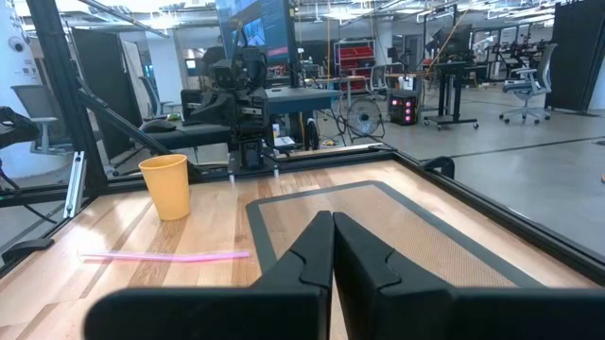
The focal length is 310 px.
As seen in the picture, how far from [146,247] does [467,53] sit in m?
4.829

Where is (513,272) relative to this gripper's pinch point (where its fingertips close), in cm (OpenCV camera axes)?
(23.9, 10.1, 25.1)

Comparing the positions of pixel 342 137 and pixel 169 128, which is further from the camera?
pixel 342 137

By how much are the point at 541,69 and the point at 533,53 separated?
0.957ft

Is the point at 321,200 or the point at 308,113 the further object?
the point at 308,113

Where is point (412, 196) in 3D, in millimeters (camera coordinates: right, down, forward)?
(208, 47, 582)

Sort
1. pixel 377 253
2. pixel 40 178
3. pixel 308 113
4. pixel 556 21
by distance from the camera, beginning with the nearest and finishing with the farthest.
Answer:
pixel 377 253
pixel 308 113
pixel 40 178
pixel 556 21

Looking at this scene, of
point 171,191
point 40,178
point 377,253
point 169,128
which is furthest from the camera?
point 40,178

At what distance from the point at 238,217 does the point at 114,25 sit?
4814 mm

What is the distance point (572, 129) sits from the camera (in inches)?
165.33

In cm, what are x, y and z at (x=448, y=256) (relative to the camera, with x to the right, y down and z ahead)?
(19.0, 11.0, 39.9)

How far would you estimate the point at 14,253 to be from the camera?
1.568 feet

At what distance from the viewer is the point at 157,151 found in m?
0.711

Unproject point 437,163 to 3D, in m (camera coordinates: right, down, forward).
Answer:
(0.293, -0.019, 0.668)

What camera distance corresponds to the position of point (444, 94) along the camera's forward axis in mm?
4761

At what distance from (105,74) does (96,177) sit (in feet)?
7.217

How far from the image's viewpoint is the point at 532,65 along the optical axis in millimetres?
5045

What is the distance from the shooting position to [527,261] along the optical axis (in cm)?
37.7

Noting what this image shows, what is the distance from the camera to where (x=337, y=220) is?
0.097 metres

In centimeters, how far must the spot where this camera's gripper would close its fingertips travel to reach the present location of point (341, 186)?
55.0

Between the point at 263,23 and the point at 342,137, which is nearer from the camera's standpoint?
the point at 263,23

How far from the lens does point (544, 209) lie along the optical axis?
2.237 metres

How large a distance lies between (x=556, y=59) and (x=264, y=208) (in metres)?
5.974

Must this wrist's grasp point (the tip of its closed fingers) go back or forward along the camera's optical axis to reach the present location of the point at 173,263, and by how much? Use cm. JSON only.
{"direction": "forward", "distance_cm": 31.9}

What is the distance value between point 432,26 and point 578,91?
236.7 cm

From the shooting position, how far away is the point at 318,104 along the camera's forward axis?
123.1cm

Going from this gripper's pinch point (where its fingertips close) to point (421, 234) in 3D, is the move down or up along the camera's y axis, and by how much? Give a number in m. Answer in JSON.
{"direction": "down", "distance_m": 0.074}
